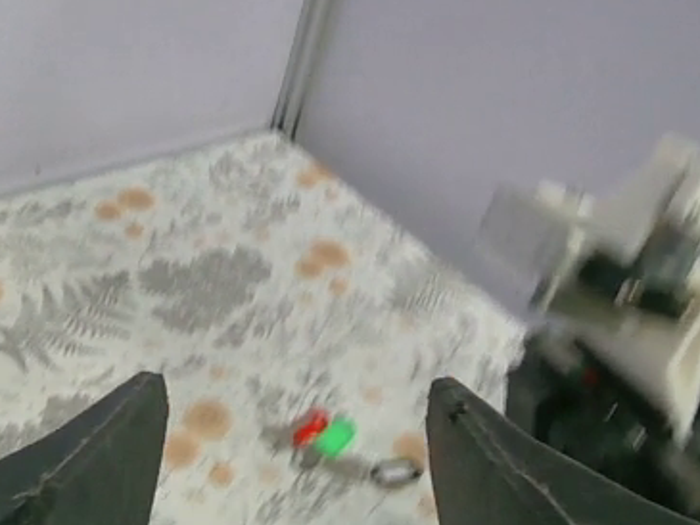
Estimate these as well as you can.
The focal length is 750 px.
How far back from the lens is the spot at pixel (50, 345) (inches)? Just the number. 24.5
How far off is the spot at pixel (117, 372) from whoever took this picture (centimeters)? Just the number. 62.1
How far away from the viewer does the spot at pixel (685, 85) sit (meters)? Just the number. 0.709
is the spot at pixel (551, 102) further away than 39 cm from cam Yes
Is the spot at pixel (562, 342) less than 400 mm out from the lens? Yes
